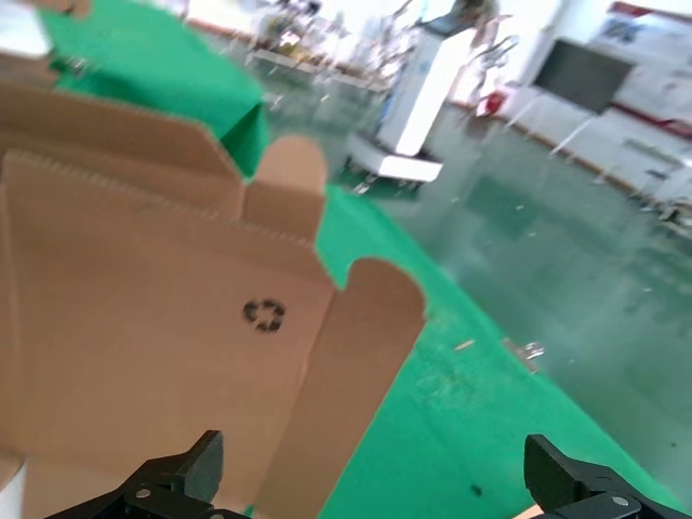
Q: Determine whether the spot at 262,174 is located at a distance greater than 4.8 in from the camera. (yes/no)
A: yes
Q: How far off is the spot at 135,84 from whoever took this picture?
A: 40.1 in
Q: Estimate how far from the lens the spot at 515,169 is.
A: 170.4 in
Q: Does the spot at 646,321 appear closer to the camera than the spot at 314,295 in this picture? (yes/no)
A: no
